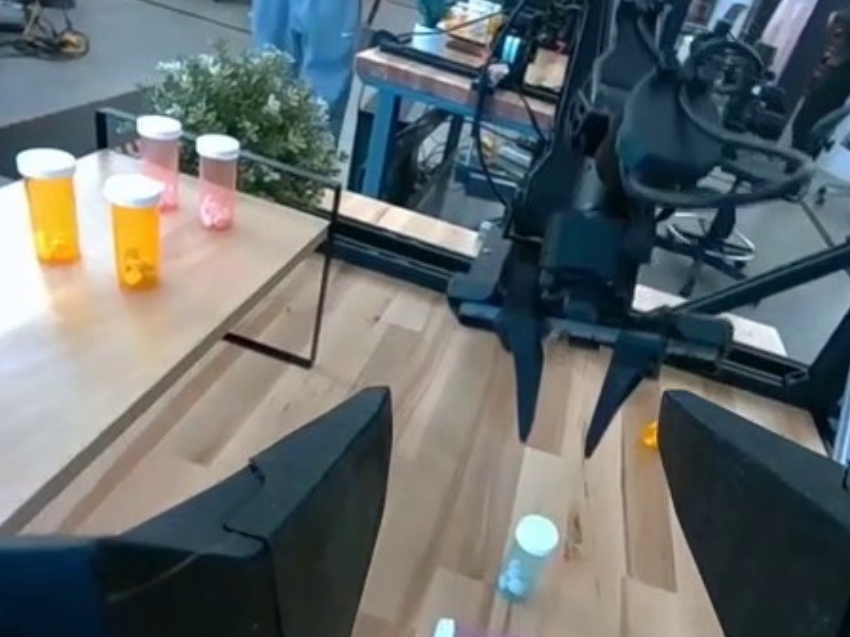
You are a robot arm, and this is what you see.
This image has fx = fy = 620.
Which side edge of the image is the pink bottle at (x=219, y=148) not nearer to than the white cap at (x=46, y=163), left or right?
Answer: Left.
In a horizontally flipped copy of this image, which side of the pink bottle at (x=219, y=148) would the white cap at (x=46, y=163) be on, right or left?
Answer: Right.
